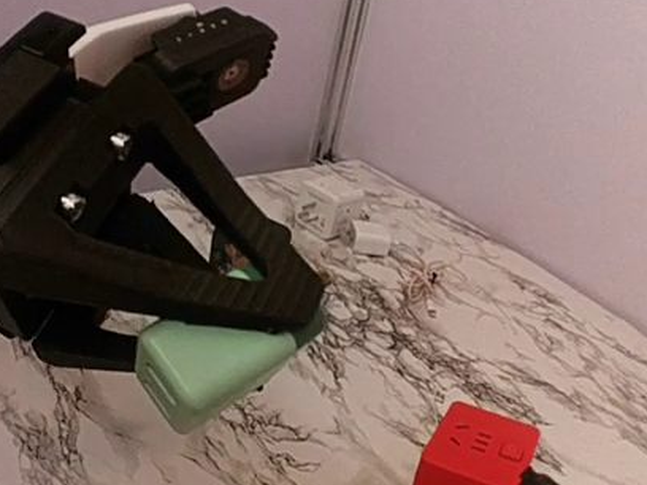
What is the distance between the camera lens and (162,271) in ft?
0.407

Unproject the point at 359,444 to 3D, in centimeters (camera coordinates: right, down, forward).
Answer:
(2.8, 14.8, 38.5)

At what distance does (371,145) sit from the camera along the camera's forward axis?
909 millimetres

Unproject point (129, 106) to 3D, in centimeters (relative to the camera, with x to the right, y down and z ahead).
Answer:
(-4.9, -3.5, 13.1)

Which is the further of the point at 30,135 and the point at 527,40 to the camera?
the point at 527,40

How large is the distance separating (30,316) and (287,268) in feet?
0.266

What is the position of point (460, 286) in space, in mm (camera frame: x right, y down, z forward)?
(160, 50, 624)

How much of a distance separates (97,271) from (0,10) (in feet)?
1.795

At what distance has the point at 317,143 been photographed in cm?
96.7

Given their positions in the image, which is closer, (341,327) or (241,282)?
(241,282)

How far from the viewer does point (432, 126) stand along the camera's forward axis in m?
0.818

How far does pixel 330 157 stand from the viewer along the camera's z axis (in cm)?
97.2

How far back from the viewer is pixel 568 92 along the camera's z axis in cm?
65.7

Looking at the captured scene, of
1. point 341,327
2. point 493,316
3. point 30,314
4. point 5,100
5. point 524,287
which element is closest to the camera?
point 5,100

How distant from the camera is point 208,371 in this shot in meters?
0.128

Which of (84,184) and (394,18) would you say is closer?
(84,184)

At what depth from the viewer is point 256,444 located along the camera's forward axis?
36.3cm

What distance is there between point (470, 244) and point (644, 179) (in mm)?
251

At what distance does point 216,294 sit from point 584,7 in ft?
2.251

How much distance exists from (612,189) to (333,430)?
487mm

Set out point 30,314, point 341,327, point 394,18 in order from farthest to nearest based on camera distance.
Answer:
point 394,18 → point 341,327 → point 30,314

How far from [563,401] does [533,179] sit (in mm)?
342

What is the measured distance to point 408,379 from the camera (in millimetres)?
461
